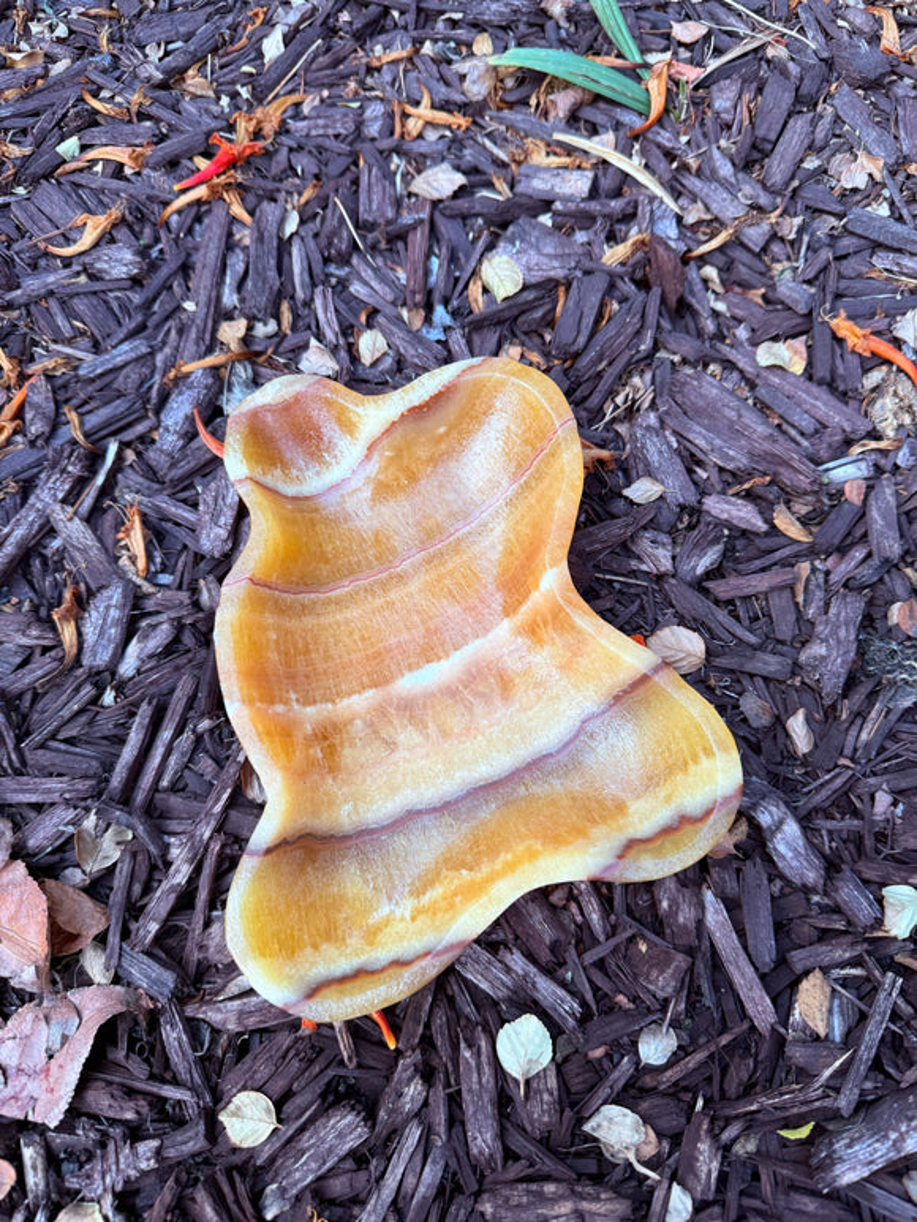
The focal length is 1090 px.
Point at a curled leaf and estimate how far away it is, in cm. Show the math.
Location: (68, 625)
Opposite edges: (68, 585), (68, 667)
Span in pixels = 667 − 585 = 82 px
True span ≈ 2.5 cm
Distance = focal length × true span ÷ span in pixels = 1090 × 2.5 ÷ 82 = 33.2 cm
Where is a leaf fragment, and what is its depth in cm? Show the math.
Location: (577, 73)
Opposite edges: (494, 56), (649, 98)
Span in pixels = √((649 − 494)² + (98 − 56)²) = 161 px
True span ≈ 5.3 cm
Distance = focal length × true span ÷ span in pixels = 1090 × 5.3 ÷ 161 = 35.9 cm
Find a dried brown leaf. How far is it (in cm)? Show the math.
Location: (71, 917)
Opposite edges: (57, 879), (83, 947)
Span in pixels = √((83 − 57)² + (947 − 879)²) = 73 px
True span ≈ 2.0 cm
Distance = focal length × true span ÷ span in pixels = 1090 × 2.0 ÷ 73 = 29.9 cm
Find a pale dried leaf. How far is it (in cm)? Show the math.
Location: (524, 1047)
Opposite edges: (519, 1088), (528, 1014)
Span in pixels = √((528 − 519)² + (1088 − 1014)²) = 75 px
True span ≈ 2.0 cm
Distance = focal length × true span ÷ span in pixels = 1090 × 2.0 ÷ 75 = 29.1 cm
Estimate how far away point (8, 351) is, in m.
0.353
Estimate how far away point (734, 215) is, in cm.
35.2
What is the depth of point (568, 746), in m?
0.297
